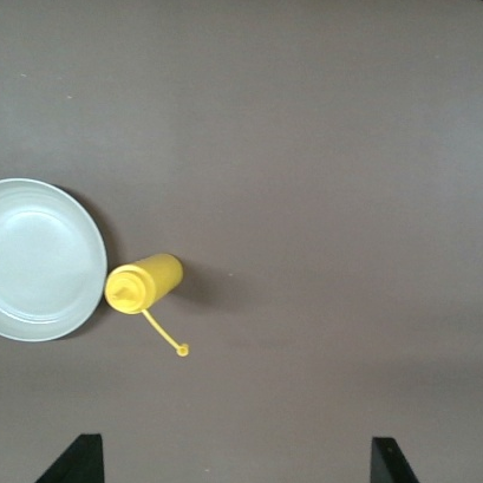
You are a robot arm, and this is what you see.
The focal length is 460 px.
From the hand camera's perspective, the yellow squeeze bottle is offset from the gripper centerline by 1.0 inches up.
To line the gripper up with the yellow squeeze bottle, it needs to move 4.4 inches to the left.
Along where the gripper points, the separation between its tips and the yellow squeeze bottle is 10.3 inches.
